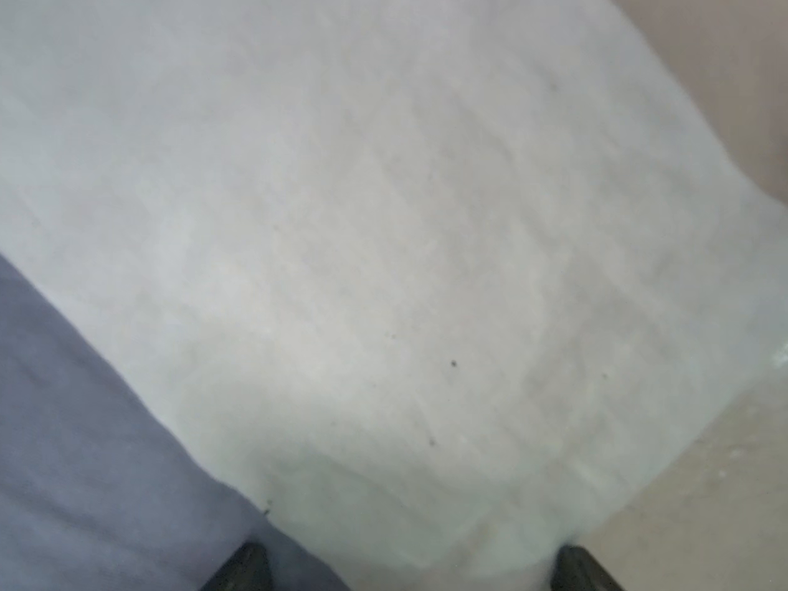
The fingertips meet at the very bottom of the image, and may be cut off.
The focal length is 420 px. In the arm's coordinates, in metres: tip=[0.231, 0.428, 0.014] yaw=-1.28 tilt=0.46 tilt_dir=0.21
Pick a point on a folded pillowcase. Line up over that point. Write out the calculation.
Folded pillowcase: at (405, 256)
Going straight down, the gripper lands at: (415, 568)
Error right in the picture ≈ -0.002 m
Error up in the picture ≈ 0.066 m
Picture right, in the arm's axes = (cos(yaw), sin(yaw)) = (cos(-1.28), sin(-1.28)) = (0.287, -0.958)
Picture up, in the arm's axes = (-sin(yaw), cos(yaw)) = (0.958, 0.287)
Move = error right × picture right + error up × picture up = -0.002 × (0.287, -0.958) + 0.066 × (0.958, 0.287) = (0.063, 0.021) m
Goal = tip + move = (0.231, 0.428) + (0.063, 0.021) = (0.294, 0.449) m
Distance to move = √(0.063² + 0.021²) = 0.066 m
Lined up to begin with (within 0.02 m)? 0.066 ≥ 0.02, so no
